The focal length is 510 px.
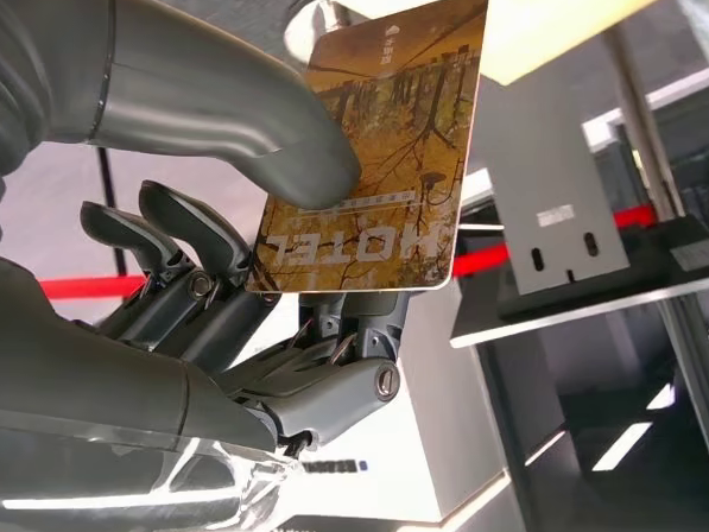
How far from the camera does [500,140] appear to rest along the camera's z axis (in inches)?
42.75

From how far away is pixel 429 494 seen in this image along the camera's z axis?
2.838 meters

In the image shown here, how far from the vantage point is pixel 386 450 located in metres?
2.972

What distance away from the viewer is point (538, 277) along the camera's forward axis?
100.1 centimetres

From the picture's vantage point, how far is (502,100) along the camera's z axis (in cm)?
109.7

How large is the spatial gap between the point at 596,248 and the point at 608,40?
0.658 meters

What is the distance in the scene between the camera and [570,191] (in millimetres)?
1002

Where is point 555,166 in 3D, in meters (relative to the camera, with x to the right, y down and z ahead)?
(0.401, -0.198, 1.024)

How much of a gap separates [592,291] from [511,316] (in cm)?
15.2

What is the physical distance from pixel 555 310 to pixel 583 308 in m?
0.050

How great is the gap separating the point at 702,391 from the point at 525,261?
2598 mm

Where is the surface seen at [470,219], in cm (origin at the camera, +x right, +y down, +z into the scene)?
(89.5, -36.0, 394.3)

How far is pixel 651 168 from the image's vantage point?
4.079 ft

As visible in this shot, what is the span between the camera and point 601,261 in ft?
3.121

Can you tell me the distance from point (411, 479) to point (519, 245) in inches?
88.25

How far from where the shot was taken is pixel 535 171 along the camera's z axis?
1041 mm

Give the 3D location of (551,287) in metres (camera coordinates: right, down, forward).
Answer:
(0.379, 0.042, 0.985)
